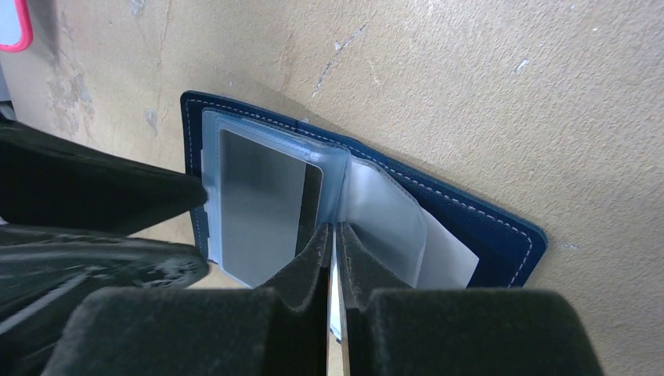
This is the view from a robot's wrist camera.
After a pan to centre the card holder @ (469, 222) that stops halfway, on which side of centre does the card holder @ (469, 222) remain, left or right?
right
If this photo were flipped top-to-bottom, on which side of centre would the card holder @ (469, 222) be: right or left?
right
